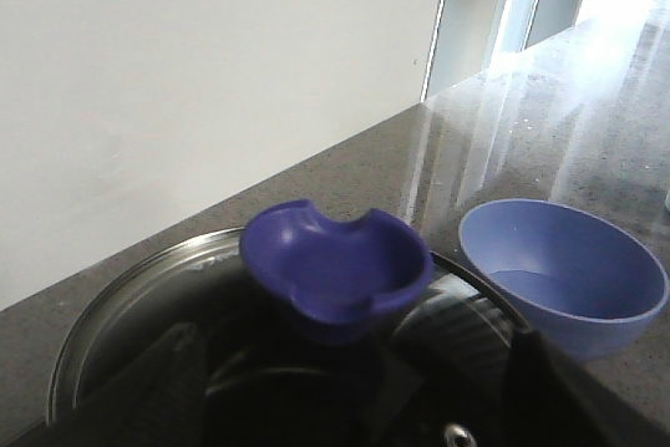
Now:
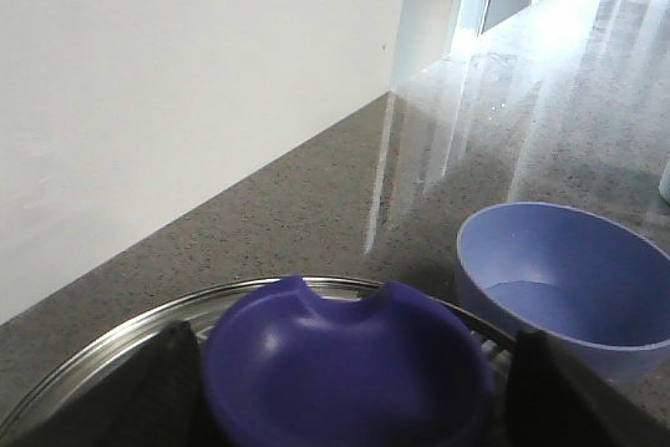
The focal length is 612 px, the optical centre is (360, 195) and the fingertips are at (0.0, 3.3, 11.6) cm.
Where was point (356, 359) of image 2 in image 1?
[344, 255]
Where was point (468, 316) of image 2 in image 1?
[450, 263]
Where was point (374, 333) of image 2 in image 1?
[358, 241]
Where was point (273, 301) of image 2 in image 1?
[289, 213]
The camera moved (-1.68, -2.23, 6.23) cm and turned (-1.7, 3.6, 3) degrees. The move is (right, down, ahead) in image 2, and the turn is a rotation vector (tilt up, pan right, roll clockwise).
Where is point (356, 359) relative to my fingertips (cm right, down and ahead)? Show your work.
Same point in image 1: (344, 255)
Lens distortion: small
Without the rotation = (344, 255) rotated by (1.7, -3.6, -3) degrees = (308, 239)
Shift in y = 239 − 359 = -120 px
Pixels from centre = 239 − 195 = 44 px
Depth = (focal length × move down − pixels from centre × move ahead) ÷ shift = (612 × (-2.23) − 44 × 6.23) ÷ (-120) = (-1364.76 − 274.12) ÷ (-120) = -1638.88 ÷ (-120) = 13.7 cm
Right of the camera = (x − centre x) × depth ÷ focal length = (356 − 360) × 13.7 ÷ 612 = -0.1 cm
Down from the camera = (y − centre y) × depth ÷ focal length = (359 − 195) × 13.7 ÷ 612 = 3.7 cm
From the fingertips = (right, down, depth) − fingertips = (-0.1, 3.7, 13.7) − (0.0, 3.3, 11.6) = (-0.1, 0.4, 2.1) cm
Would the fingertips close on that exact spot? no
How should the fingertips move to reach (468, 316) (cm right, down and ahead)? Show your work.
Same point in image 1: (450, 263)
Lens distortion: small
Without the rotation = (450, 263) rotated by (1.7, -3.6, -3) degrees = (414, 240)
Shift in y = 240 − 316 = -76 px
Pixels from centre = 240 − 195 = 45 px
Depth = (focal length × move down − pixels from centre × move ahead) ÷ shift = (612 × (-2.23) − 45 × 6.23) ÷ (-76) = (-1364.76 − 280.35) ÷ (-76) = -1645.11 ÷ (-76) = 21.6 cm
Right of the camera = (x − centre x) × depth ÷ focal length = (468 − 360) × 21.6 ÷ 612 = 3.8 cm
Down from the camera = (y − centre y) × depth ÷ focal length = (316 − 195) × 21.6 ÷ 612 = 4.3 cm
From the fingertips = (right, down, depth) − fingertips = (3.8, 4.3, 21.6) − (0.0, 3.3, 11.6) = (3.8, 1.0, 10.0) cm
Would the fingertips close on that exact spot? no
